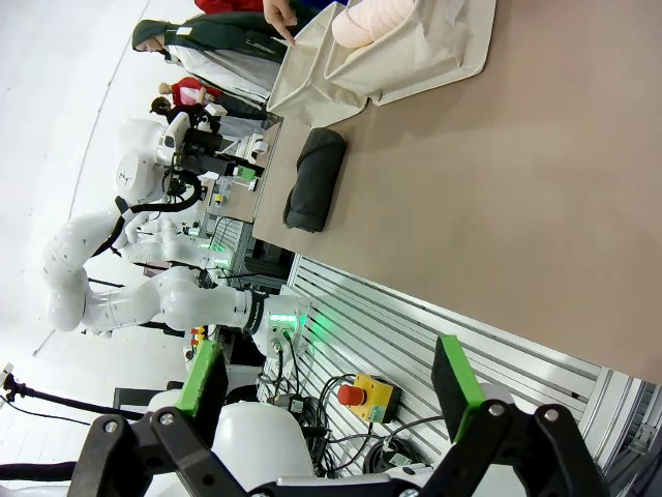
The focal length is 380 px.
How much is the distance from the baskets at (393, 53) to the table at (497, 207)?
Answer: 258 millimetres
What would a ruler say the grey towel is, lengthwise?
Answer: 209 millimetres
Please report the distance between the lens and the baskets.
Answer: 465 millimetres
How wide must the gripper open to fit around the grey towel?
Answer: 78 millimetres
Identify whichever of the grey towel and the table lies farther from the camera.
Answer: the grey towel
